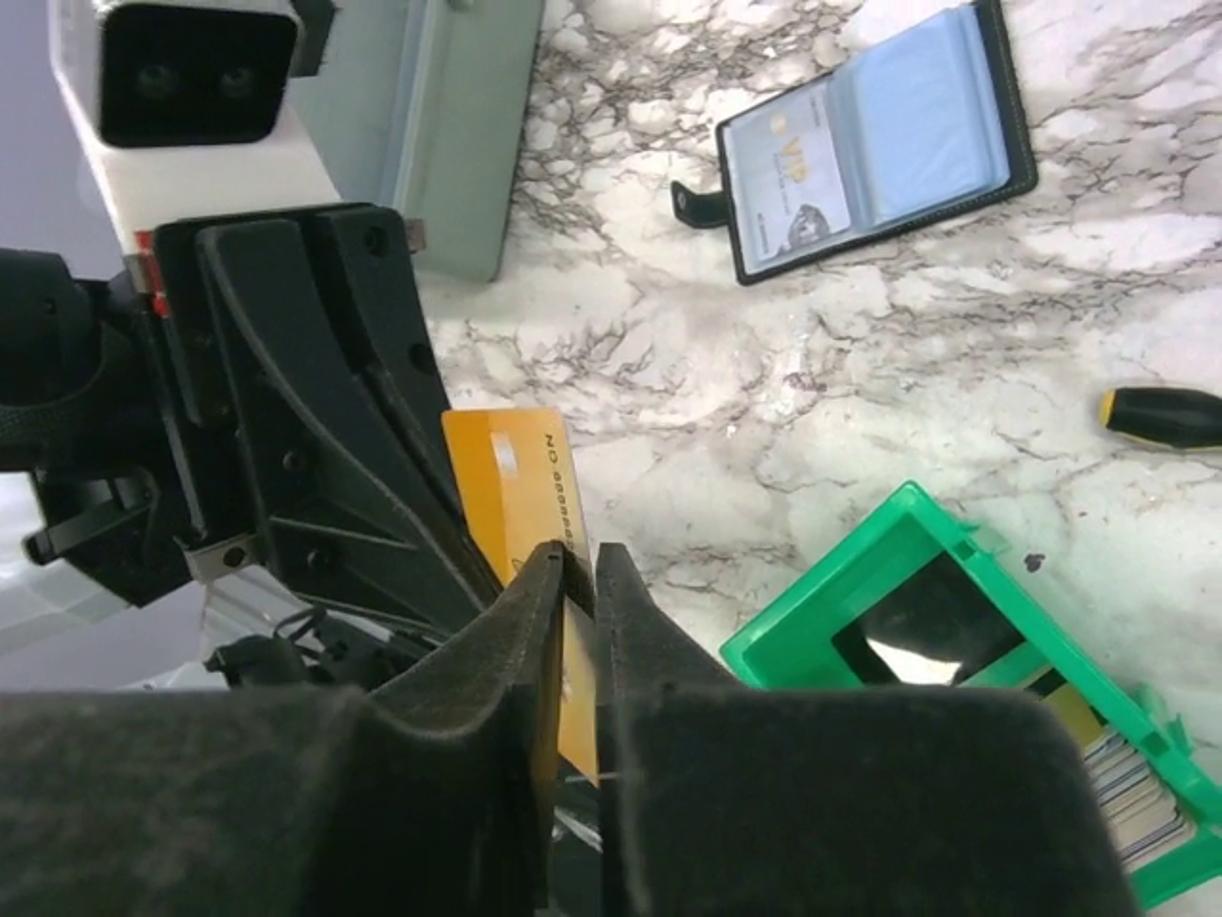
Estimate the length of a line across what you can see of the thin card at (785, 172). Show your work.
True size ≈ 6.1 cm
Edge pixels: (735, 180), (837, 164)
Size in the image = sqrt((837 - 735)^2 + (180 - 164)^2) = 103 px
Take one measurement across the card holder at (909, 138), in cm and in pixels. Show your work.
True size ≈ 17.9 cm
Edge pixels: (672, 206), (1018, 91)
Size in the image = sqrt((1018 - 672)^2 + (206 - 91)^2) = 365 px
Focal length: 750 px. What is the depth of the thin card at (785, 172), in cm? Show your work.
Depth = focal length * true size / size in the image = 750 * 6.1 / 103 = 44.4 cm
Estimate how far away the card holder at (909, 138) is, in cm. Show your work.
Depth = focal length * true size / size in the image = 750 * 17.9 / 365 = 36.8 cm
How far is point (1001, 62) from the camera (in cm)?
36.0
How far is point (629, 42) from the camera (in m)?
0.498
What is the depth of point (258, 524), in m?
0.205
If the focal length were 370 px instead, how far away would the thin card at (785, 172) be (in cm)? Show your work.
Depth = focal length * true size / size in the image = 370 * 6.1 / 103 = 21.9 cm
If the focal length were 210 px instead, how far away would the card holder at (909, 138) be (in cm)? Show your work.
Depth = focal length * true size / size in the image = 210 * 17.9 / 365 = 10.3 cm
